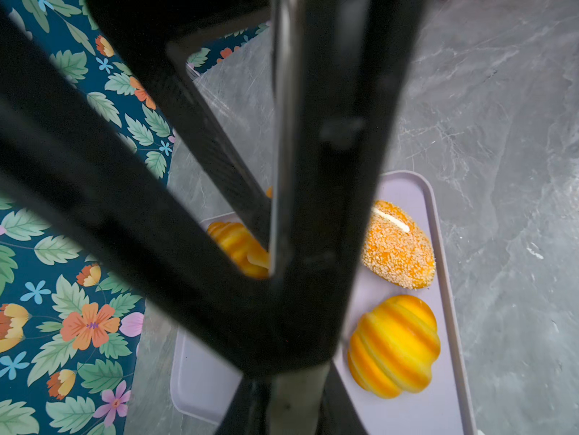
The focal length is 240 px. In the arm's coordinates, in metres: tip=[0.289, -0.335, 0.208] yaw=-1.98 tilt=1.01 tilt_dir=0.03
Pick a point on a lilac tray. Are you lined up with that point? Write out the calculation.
Lilac tray: at (435, 411)
Going straight down, the gripper lands at: (384, 345)
Gap right in the picture ≈ 0.022 m
Gap up in the picture ≈ -0.050 m
Picture right, in the arm's axes = (cos(yaw), sin(yaw)) = (cos(-1.98), sin(-1.98)) = (-0.398, -0.917)
Picture up, in the arm's axes = (-sin(yaw), cos(yaw)) = (0.917, -0.398)
Move = gap right × picture right + gap up × picture up = 0.022 × (-0.398, -0.917) + (-0.050) × (0.917, -0.398) = (-0.055, 0.000) m
Goal = tip + move = (0.289, -0.335) + (-0.055, 0.000) = (0.234, -0.335) m
Distance to move = √((-0.055)² + 0.000²) = 0.055 m
Lined up (within 0.02 m)? 0.055 ≥ 0.02, so no
